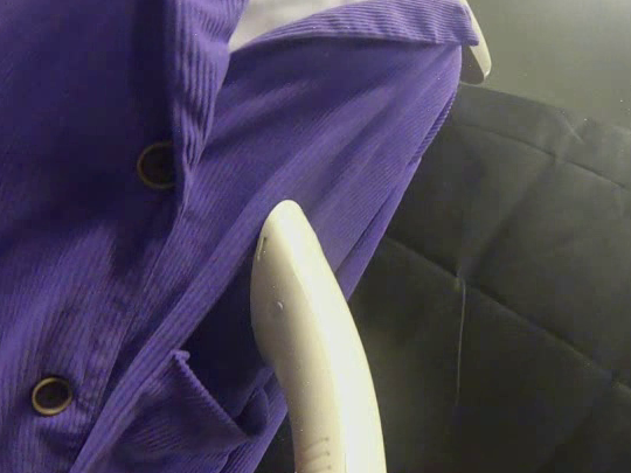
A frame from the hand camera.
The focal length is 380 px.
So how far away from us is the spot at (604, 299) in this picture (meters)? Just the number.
0.430
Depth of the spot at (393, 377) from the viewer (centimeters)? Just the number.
54.8
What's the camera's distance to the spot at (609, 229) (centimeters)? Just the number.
47.3
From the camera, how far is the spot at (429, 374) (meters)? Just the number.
0.524
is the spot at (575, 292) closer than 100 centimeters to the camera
Yes.
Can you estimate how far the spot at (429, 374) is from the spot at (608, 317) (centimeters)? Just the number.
29.3
